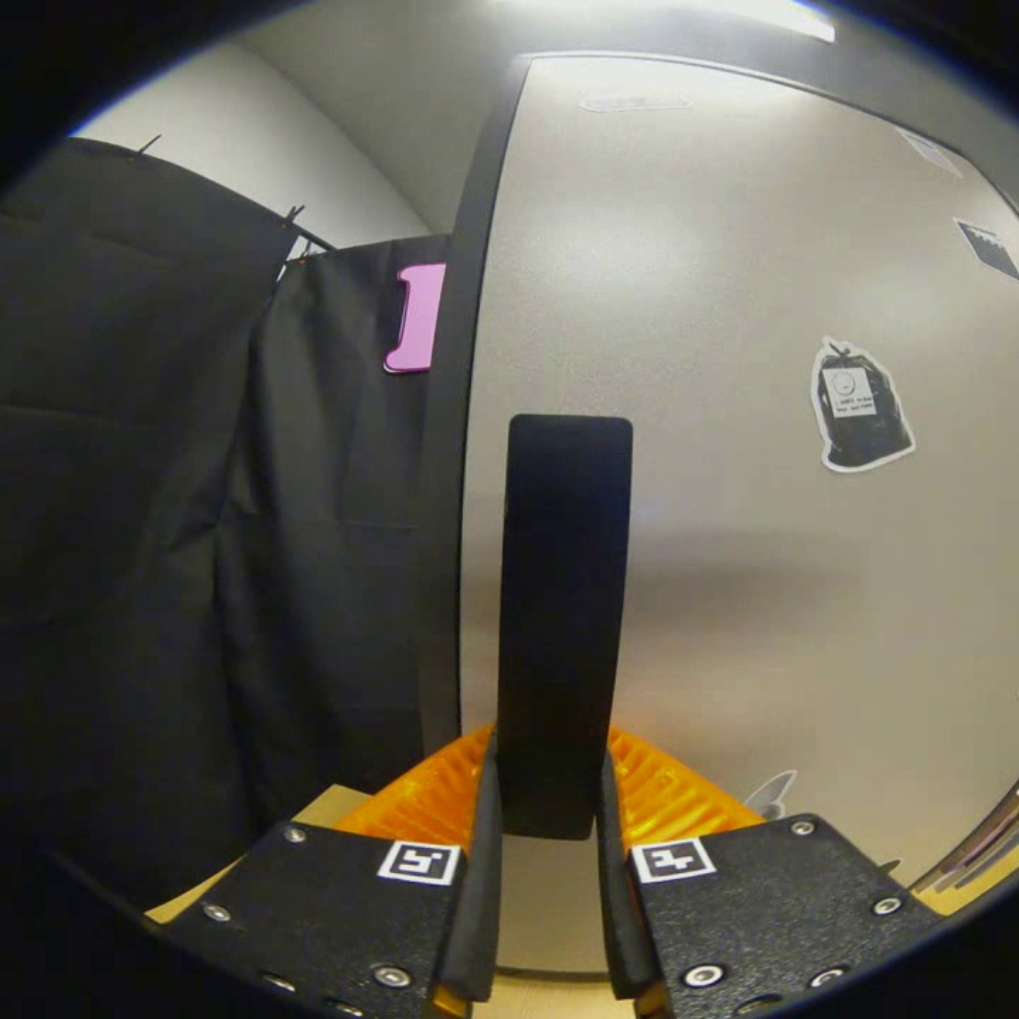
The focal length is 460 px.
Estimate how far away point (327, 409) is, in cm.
91.6
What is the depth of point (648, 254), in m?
0.141
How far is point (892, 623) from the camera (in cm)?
14.0
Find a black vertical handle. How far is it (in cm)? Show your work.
Location: (565, 447)
Edges: (500, 623), (619, 629)
Size in pixels = √((619 − 500)² + (629 − 623)²) = 119 px
Physical size ≈ 2.9 cm
Distance = focal length × physical size / size in pixels = 460 × 2.9 / 119 = 11.2 cm
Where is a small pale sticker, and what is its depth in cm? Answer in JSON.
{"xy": [848, 384], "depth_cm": 13.7}
